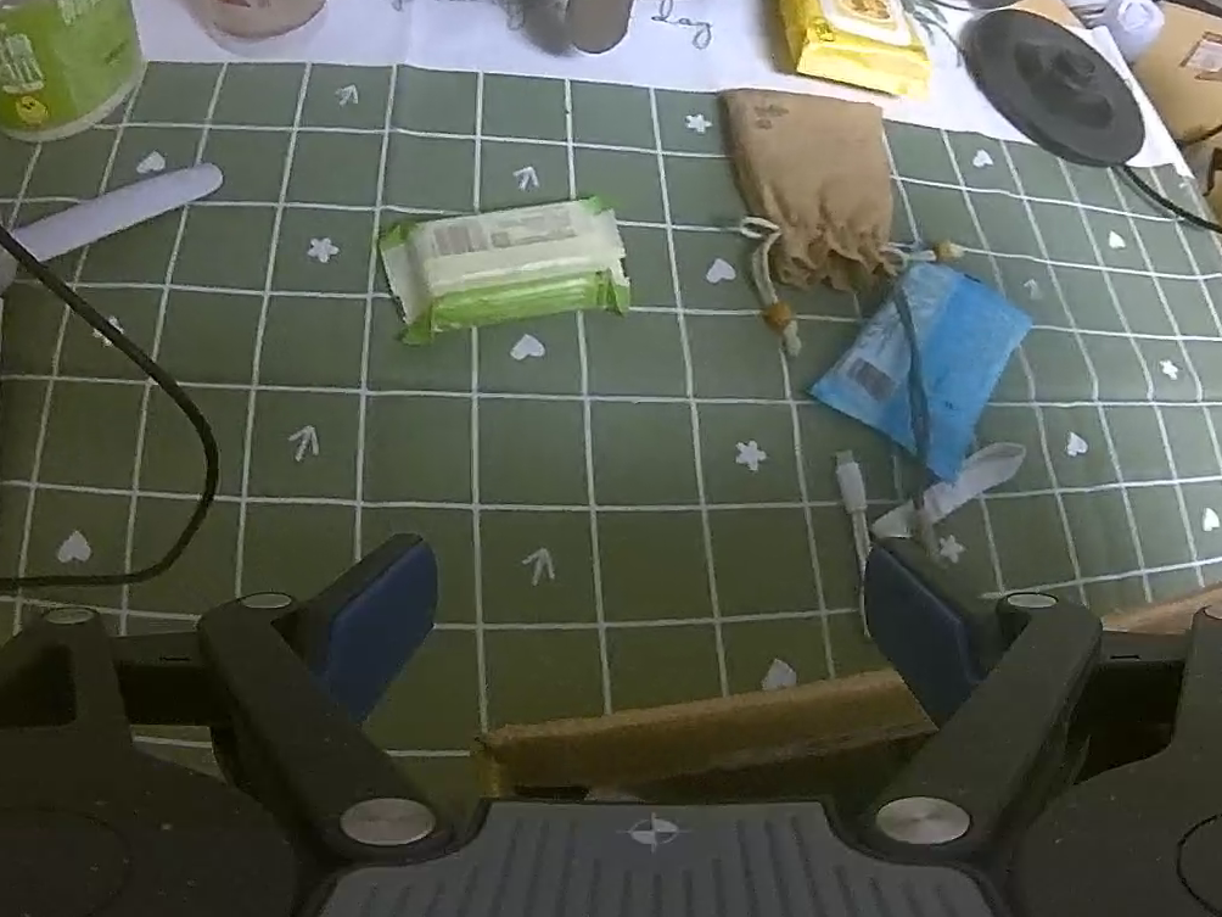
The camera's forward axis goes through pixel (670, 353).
Give me the signed offset of the tan drawstring cloth pouch from the camera along each of the axes x right, y down, z forward, in mm. (84, -79, 460)
